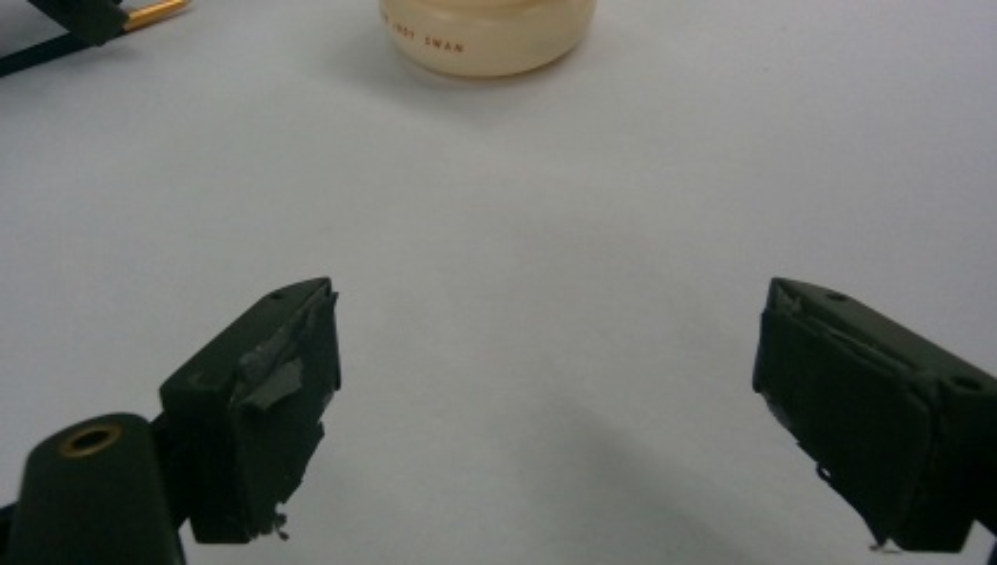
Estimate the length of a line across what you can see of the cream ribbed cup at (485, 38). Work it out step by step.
Physical span ≈ 8.3 cm
Endpoints: (393, 38), (579, 38)
Apparent span = 579 - 393 = 186 px
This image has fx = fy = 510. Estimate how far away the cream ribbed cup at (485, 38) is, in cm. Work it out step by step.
Depth = focal length * physical span / apparent span = 510 * 8.3 / 186 = 22.8 cm
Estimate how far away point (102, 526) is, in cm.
4.9
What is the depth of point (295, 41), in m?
0.265
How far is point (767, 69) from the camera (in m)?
0.233
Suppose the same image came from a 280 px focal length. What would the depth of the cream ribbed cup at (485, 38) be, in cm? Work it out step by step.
Depth = focal length * physical span / apparent span = 280 * 8.3 / 186 = 12.5 cm
